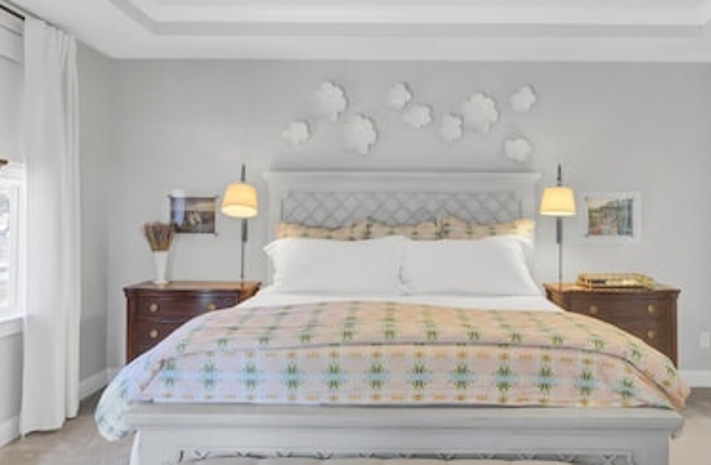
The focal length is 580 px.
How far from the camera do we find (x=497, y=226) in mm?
4432

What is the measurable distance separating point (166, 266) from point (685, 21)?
4.34 metres

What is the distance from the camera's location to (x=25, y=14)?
12.7 feet

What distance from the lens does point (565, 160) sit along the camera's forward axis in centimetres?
467

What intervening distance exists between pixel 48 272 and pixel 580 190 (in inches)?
155

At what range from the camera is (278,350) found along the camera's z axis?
244 cm

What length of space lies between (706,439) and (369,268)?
2389 mm

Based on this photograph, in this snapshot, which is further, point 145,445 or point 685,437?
point 685,437

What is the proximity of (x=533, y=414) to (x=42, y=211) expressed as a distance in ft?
10.9

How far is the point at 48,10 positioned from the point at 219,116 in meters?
1.39

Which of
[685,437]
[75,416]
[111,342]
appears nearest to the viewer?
[685,437]

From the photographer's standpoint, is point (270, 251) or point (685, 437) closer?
point (685, 437)

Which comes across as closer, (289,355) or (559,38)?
(289,355)

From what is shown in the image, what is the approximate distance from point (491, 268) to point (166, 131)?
2.87m

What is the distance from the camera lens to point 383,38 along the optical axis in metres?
4.20

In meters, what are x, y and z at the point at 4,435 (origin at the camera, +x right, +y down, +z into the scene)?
(-2.12, 1.24, 3.79)

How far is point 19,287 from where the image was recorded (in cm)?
410

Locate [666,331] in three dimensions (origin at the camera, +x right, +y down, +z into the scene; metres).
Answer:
(2.29, 0.73, 4.13)

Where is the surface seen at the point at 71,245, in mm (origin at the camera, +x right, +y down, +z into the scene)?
(-1913, 86, 4162)

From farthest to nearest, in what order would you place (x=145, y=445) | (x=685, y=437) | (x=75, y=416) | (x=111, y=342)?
(x=111, y=342), (x=75, y=416), (x=685, y=437), (x=145, y=445)

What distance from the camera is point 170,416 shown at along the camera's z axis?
235cm

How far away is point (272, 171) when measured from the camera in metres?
4.74

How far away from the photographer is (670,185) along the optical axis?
4.62m
